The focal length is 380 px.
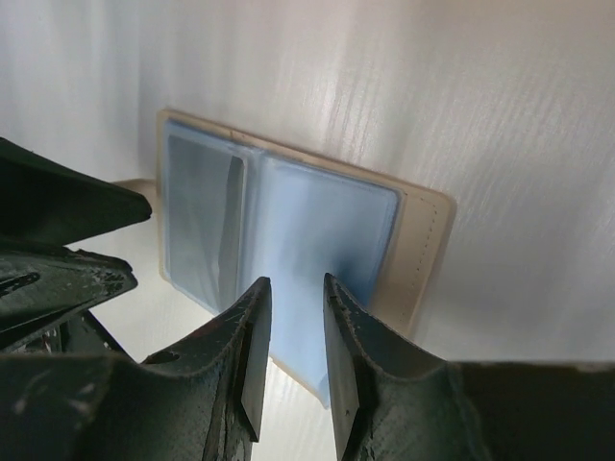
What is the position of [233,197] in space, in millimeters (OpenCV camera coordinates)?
(-36, -17, 181)

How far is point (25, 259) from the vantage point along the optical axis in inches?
5.59

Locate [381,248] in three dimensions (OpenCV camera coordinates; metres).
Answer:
(0.027, 0.005, 0.139)

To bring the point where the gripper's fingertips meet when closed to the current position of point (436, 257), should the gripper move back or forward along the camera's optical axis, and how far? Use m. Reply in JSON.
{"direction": "back", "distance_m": 0.022}

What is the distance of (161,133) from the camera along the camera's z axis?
0.681 ft

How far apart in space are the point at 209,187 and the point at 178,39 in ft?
0.24

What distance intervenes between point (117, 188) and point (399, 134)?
151 mm

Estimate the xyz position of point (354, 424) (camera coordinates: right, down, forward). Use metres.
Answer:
(0.008, 0.035, 0.068)

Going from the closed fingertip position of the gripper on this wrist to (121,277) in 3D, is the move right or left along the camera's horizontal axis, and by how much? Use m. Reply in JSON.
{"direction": "left", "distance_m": 0.075}

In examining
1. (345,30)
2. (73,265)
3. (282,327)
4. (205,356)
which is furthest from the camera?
(282,327)

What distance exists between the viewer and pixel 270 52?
149 mm

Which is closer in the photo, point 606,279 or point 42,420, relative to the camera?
point 42,420

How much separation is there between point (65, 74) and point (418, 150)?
0.871 feet

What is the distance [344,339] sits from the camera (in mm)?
87

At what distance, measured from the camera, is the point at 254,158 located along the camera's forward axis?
168 mm

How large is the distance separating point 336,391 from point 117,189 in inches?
6.33

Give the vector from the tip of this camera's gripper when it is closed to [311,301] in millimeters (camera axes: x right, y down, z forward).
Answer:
(6, 9, 15)

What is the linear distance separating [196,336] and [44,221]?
160mm

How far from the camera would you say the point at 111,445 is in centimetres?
3.1

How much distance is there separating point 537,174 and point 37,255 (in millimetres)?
174

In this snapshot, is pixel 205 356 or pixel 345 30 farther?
pixel 345 30

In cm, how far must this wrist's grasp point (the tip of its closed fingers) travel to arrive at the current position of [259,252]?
3.5

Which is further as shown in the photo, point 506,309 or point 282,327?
point 282,327

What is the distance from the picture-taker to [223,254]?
194 mm

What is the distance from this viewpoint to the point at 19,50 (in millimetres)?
303

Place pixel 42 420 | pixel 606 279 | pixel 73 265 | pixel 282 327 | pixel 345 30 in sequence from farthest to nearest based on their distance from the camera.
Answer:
1. pixel 282 327
2. pixel 73 265
3. pixel 345 30
4. pixel 606 279
5. pixel 42 420

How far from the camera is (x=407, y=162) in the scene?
12.5cm
